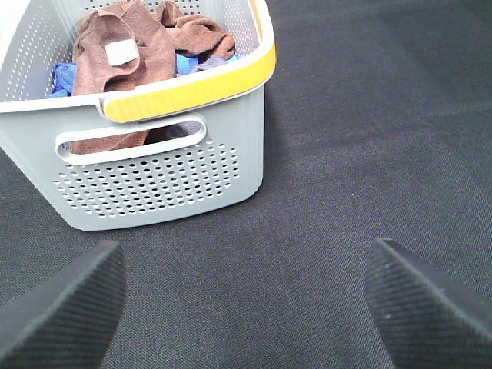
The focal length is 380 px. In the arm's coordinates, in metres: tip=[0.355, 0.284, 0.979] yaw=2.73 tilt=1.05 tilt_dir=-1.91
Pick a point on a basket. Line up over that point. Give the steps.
Basket: at (154, 173)
Spot straight below the gripper: below the picture
Gap right in the picture ~ -0.099 m
Gap up in the picture ~ 0.169 m
Picture right, in the arm's axes = (cos(yaw), sin(yaw)) = (cos(2.73), sin(2.73)) = (-0.916, 0.400)
Picture up, in the arm's axes = (-sin(yaw), cos(yaw)) = (-0.400, -0.916)
Move = gap right * picture right + gap up * picture up = -0.099 * (-0.916, 0.400) + 0.169 * (-0.400, -0.916) = (0.023, -0.194) m
New position = tip + move = (0.355, 0.284) + (0.023, -0.194) = (0.378, 0.090) m
Length of the move = sqrt(0.023**2 + (-0.194)**2) = 0.195 m
Lined up already (within 0.02 m)? 0.195 >= 0.02, so no
